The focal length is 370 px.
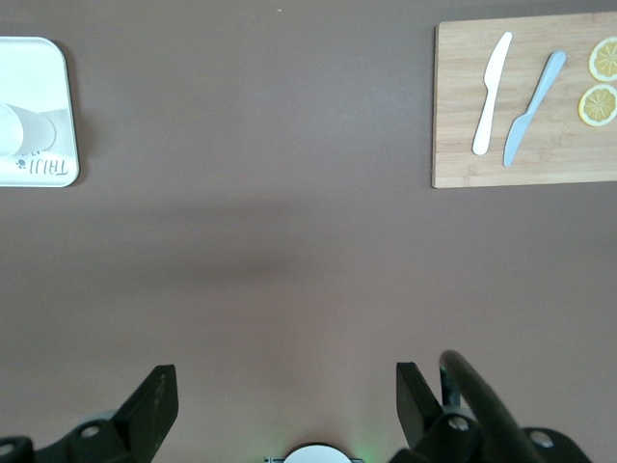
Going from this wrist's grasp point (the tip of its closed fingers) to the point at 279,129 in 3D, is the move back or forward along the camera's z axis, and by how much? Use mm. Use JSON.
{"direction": "forward", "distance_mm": 417}

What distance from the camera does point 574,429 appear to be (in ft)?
2.27

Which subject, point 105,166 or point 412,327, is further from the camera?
point 412,327

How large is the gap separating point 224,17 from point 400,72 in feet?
0.90

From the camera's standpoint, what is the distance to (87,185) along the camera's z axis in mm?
602

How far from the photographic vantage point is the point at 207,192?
603 millimetres

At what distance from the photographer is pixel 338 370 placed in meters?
0.67

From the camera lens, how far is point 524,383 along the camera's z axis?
2.207 feet

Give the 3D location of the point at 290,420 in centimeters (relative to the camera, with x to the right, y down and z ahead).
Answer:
(-3.7, 35.0, 69.4)

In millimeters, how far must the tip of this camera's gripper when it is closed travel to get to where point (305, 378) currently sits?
550

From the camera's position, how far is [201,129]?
58.2 cm

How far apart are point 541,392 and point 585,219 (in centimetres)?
32.3

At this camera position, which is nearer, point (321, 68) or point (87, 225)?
point (321, 68)

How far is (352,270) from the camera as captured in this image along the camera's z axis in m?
0.63

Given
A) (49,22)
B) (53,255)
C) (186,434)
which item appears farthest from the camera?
(186,434)

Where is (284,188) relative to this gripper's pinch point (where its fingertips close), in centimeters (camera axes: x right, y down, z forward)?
(-3.1, -13.1, 43.7)

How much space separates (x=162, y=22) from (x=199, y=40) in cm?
5.9

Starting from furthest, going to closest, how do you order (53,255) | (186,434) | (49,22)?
(186,434), (53,255), (49,22)

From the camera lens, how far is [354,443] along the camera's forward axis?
0.70 meters

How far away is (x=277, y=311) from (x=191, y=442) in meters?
0.32

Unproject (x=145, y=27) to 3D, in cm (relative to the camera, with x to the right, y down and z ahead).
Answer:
(-24.6, -30.6, 55.0)

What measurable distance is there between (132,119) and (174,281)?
27.1 cm

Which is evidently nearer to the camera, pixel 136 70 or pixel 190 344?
pixel 136 70

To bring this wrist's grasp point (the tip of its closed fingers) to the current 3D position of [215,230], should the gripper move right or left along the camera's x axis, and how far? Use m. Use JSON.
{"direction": "left", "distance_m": 0.146}

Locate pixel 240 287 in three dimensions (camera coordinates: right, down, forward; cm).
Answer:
(-12.0, 9.4, 63.7)

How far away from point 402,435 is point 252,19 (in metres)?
0.76

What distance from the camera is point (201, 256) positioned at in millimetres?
626
